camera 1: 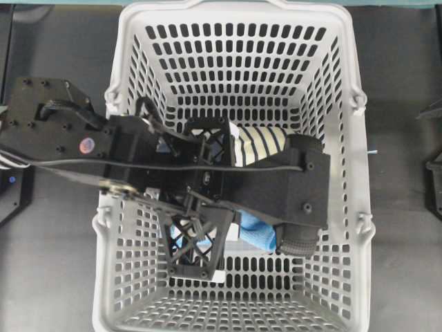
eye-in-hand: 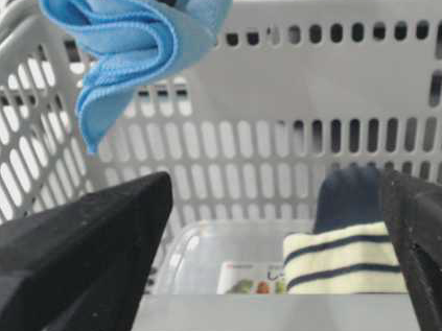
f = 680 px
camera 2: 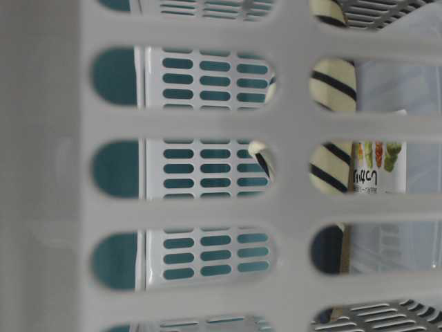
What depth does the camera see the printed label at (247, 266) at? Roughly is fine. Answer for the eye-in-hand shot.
50 cm.
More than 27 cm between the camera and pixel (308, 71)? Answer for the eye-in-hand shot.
Yes.
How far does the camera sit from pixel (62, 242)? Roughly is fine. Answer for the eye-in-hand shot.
10 cm.
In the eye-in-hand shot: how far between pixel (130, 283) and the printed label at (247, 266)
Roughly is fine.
37 cm.
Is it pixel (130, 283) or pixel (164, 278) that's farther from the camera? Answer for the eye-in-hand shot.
Pixel (164, 278).
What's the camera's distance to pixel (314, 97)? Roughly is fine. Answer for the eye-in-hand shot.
50 cm.
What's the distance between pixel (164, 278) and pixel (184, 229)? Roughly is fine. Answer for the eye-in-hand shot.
5 cm.
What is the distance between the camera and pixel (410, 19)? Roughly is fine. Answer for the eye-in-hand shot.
46 cm.
